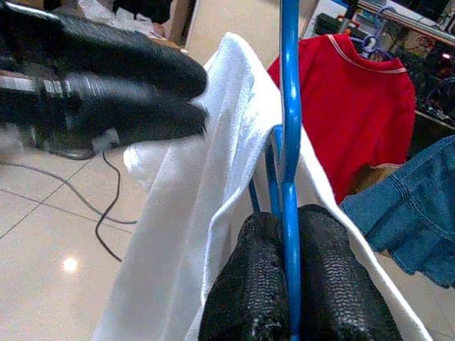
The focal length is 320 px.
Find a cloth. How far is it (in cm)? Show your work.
Pixel: (357, 99)
Edges: (326, 35), (383, 163)
Size in pixels = √((383 - 326)² + (163 - 35)²) = 140 px
Physical size ≈ 37.0 cm
Depth = focal length × physical size / size in pixels = 320 × 37.0 / 140 = 84.6 cm
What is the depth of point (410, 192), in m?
0.647
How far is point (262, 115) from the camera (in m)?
0.135
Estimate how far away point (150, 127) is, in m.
0.125
